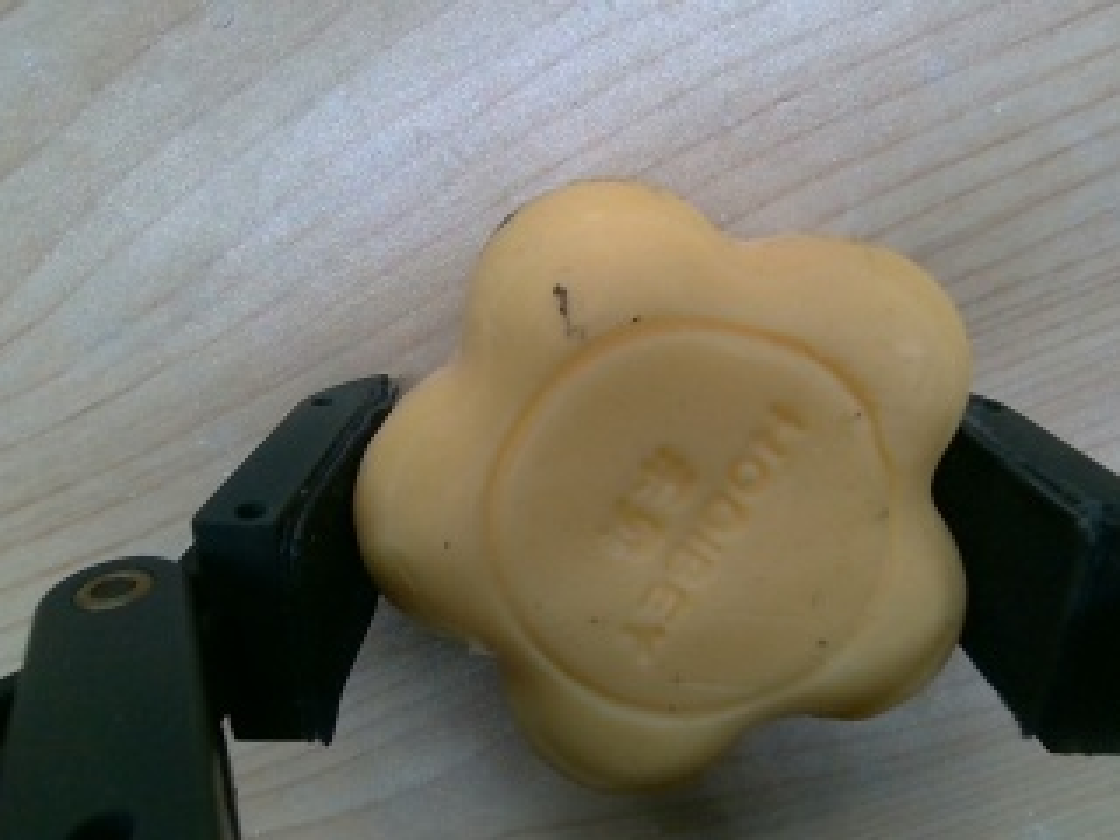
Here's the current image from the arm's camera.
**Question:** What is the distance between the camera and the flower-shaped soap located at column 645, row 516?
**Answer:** roughly 64 mm

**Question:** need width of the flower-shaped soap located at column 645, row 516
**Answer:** roughly 53 mm

